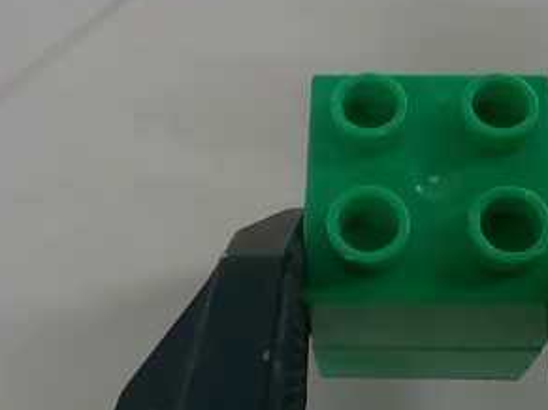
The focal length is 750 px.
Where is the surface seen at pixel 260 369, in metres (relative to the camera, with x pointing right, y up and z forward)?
(-0.001, -0.014, 0.066)

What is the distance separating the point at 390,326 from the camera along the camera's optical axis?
0.089 m

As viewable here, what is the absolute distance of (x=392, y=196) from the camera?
0.273 ft

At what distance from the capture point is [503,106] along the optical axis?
9.0 cm

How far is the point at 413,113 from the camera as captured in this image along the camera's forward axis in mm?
91

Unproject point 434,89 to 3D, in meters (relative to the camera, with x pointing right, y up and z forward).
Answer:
(0.020, 0.015, 0.092)

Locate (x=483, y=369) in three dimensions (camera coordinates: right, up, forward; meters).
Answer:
(0.027, -0.022, 0.095)

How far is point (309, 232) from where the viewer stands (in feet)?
0.287

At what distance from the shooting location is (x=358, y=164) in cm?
8.9

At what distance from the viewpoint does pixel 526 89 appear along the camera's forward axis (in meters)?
0.087

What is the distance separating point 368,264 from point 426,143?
1.8 cm

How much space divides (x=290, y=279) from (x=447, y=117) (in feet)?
0.096

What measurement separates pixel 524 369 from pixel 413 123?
3.5 cm

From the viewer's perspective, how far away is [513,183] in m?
0.085

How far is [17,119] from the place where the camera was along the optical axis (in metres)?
0.166
